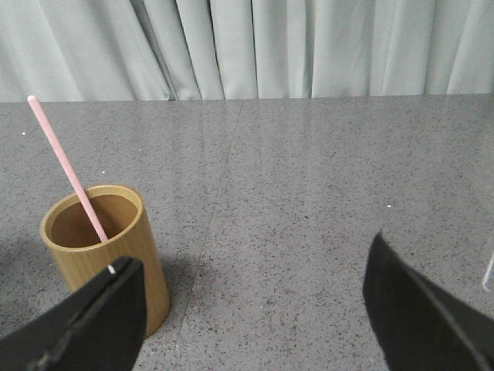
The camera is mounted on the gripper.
[request] Is the pale pink chopstick at (68, 165) left or right of the robot hand?
[reply] left
[request] How far are the pincers' tips from the yellow-brown bamboo cylinder at (104, 250) (mm)?
[reply] 204 mm
[request] How far does the hand need to go straight ahead to be even with the pale pink chopstick at (68, 165) (mm)?
[reply] 210 mm
